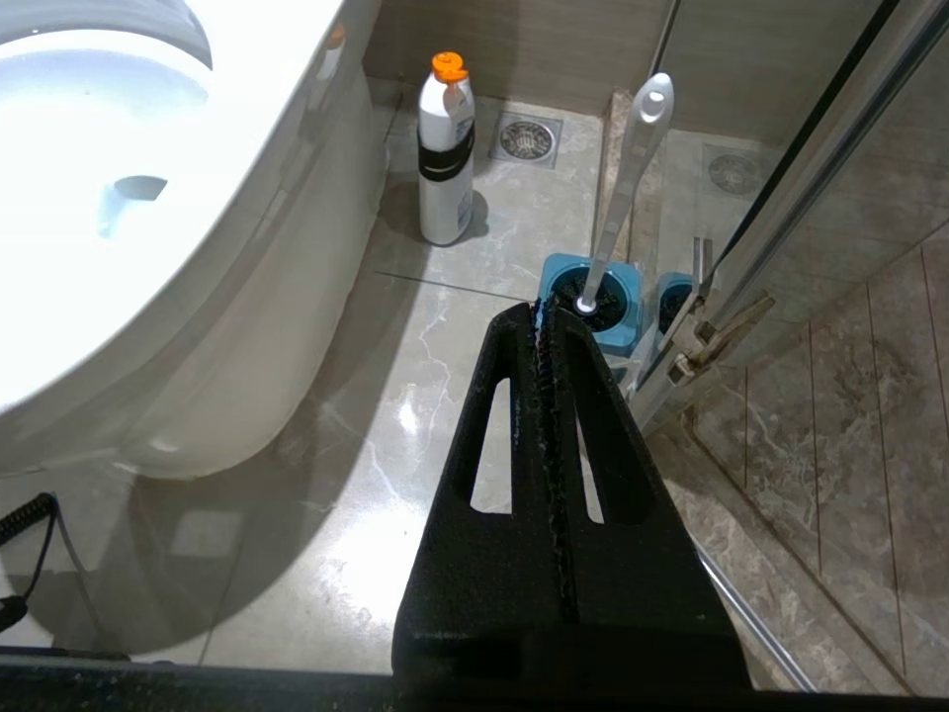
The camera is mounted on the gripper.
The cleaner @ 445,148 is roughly 2.4 inches across.
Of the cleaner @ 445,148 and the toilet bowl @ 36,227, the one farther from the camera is the cleaner.
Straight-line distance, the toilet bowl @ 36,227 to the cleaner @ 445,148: 15.6 inches.
